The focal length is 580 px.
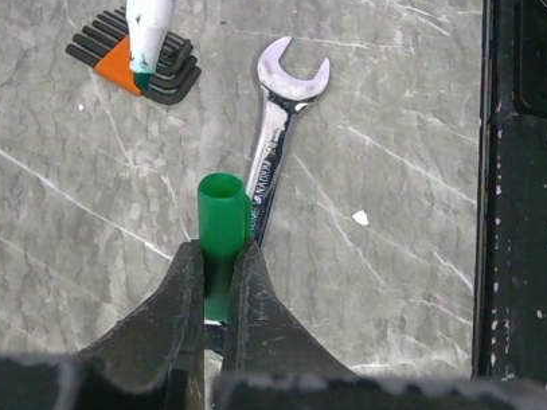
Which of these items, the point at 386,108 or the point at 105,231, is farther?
the point at 386,108

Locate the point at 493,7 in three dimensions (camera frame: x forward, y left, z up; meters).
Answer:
(0.406, -0.154, 0.138)

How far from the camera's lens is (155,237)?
1.090 ft

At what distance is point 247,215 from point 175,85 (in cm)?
23.3

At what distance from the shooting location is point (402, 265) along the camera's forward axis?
348mm

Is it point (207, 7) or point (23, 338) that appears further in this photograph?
point (207, 7)

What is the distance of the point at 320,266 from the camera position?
341 mm

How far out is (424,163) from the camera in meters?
0.37

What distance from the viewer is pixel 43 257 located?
0.32m

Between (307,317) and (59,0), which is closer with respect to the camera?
(307,317)

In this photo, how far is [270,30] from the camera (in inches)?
14.89

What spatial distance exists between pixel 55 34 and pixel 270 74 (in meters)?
0.14

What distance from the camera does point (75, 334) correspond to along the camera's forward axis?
31.2 centimetres

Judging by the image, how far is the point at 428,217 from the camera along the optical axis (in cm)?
35.9

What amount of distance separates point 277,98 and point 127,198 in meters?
0.11

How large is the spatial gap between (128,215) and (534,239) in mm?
246

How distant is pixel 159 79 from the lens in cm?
35.0

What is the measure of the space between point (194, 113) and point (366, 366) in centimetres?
18.0

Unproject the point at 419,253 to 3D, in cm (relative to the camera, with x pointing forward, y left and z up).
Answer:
(35.2, -8.7, -2.9)

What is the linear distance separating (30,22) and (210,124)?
132 mm

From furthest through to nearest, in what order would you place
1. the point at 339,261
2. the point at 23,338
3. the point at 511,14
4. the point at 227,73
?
1. the point at 511,14
2. the point at 227,73
3. the point at 339,261
4. the point at 23,338

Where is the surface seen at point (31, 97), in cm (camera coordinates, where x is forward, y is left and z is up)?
(34.3, 14.6, 6.5)

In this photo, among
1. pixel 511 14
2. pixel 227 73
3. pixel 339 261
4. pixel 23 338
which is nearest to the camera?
pixel 23 338
